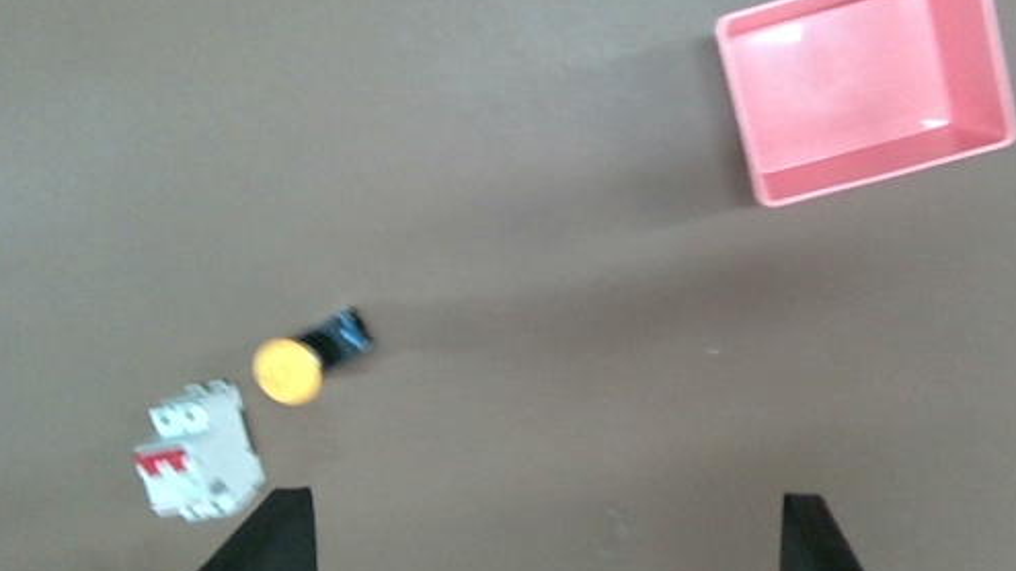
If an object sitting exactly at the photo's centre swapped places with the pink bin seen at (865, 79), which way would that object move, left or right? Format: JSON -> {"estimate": "right"}
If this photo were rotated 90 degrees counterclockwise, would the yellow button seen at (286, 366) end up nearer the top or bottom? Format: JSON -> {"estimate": "bottom"}
